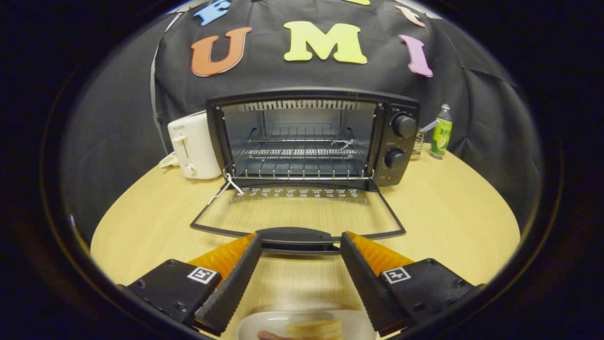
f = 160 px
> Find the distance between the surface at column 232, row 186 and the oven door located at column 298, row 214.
They're about 13.2 centimeters apart.
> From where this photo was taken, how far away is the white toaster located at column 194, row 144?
I'd estimate 27.2 centimeters.
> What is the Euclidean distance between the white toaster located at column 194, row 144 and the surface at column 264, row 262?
Best guess: 27.3 centimeters.
